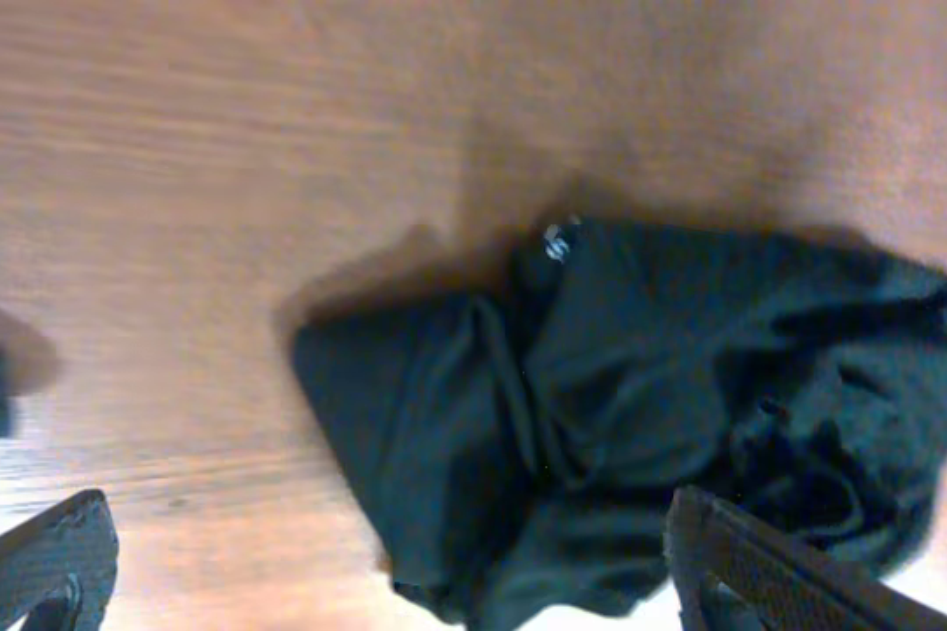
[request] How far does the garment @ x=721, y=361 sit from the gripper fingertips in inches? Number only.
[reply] 10.6
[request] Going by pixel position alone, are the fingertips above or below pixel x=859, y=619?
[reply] above
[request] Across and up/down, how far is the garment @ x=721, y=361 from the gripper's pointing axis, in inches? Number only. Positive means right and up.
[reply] 6.8, -3.2
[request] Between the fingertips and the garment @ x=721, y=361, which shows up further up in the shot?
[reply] the garment @ x=721, y=361
